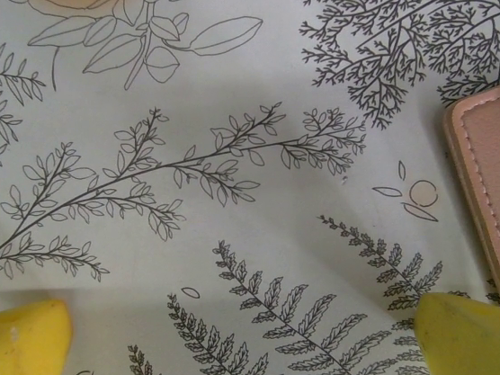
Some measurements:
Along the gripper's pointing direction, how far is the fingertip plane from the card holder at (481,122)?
16 millimeters.
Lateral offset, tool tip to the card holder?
Right: 60 millimeters.
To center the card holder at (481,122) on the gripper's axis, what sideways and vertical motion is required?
Right: 60 millimeters and up: 48 millimeters.
